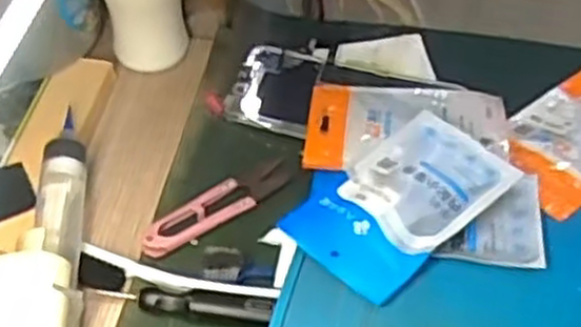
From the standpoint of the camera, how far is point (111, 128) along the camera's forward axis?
0.509m

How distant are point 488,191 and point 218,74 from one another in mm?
191

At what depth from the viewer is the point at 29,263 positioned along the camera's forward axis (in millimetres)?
386

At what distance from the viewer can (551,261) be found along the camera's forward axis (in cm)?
43.9

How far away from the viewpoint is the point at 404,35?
1.841 ft

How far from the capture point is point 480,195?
45.6 cm

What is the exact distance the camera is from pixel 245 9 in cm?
56.5

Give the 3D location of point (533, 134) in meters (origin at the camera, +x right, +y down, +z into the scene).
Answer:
(0.144, -0.017, 0.510)

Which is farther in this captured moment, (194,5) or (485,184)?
(194,5)

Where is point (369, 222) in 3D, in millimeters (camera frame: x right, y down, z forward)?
(41, 31, 438)

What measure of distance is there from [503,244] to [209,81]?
0.689 feet

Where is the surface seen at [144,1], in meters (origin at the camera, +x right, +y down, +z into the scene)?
(-0.088, -0.098, 0.499)

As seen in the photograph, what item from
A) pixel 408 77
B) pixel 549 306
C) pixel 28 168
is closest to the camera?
pixel 549 306

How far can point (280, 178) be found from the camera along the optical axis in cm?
48.7

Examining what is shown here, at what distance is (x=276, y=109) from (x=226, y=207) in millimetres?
83

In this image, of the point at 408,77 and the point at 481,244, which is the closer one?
the point at 481,244

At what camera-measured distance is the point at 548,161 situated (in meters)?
0.492

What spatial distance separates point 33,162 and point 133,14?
0.111 metres

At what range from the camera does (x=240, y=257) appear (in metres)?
0.435

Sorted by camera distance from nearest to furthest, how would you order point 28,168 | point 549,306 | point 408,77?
point 549,306
point 28,168
point 408,77

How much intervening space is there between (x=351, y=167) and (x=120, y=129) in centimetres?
14.7

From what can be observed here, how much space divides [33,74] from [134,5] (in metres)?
0.079

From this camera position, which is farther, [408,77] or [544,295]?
[408,77]
